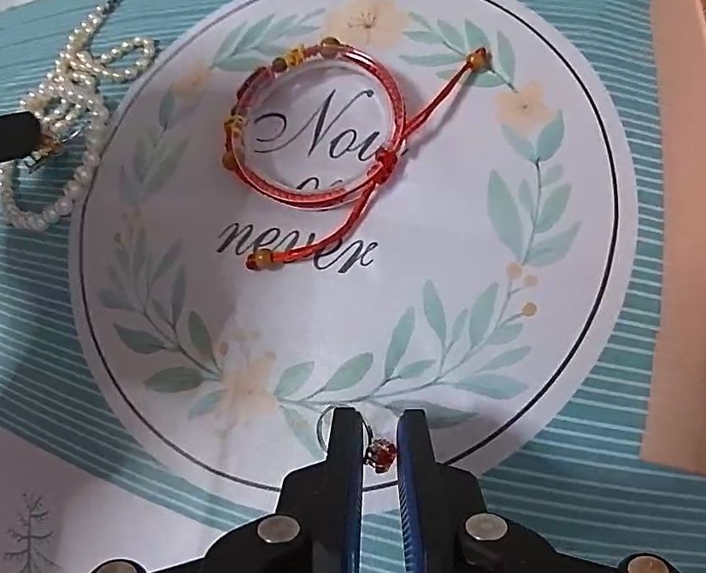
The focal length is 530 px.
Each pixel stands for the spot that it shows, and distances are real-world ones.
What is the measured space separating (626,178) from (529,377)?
6.9 centimetres

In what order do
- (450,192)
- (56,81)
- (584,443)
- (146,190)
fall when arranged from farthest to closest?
(56,81) → (146,190) → (450,192) → (584,443)

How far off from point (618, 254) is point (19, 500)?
23.7 cm

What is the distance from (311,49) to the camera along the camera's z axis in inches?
6.76

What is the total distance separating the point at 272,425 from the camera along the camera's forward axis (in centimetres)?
15.3

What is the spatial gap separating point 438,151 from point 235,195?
2.73 inches

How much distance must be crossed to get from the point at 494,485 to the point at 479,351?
0.038 m

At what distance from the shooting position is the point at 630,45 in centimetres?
15.5

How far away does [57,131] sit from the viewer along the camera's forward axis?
20.7 centimetres

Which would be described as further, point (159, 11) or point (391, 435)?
point (159, 11)

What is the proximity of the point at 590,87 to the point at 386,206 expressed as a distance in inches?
3.19

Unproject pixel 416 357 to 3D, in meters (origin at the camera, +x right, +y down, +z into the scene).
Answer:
(0.018, 0.020, 0.148)

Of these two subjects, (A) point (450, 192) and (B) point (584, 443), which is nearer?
(B) point (584, 443)

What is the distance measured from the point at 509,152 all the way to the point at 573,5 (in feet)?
0.236

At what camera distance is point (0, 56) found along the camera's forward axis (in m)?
0.246

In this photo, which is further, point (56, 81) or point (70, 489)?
point (56, 81)

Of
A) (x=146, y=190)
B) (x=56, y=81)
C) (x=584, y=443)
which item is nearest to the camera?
(x=584, y=443)

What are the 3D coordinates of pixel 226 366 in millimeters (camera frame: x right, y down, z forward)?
(-40, 25, 161)

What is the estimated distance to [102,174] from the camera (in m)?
0.194

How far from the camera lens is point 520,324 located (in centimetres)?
14.3

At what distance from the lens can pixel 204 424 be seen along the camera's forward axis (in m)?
0.158

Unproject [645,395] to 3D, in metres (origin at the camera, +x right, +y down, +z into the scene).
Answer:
(0.083, 0.031, 0.130)

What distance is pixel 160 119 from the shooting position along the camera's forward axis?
0.193m
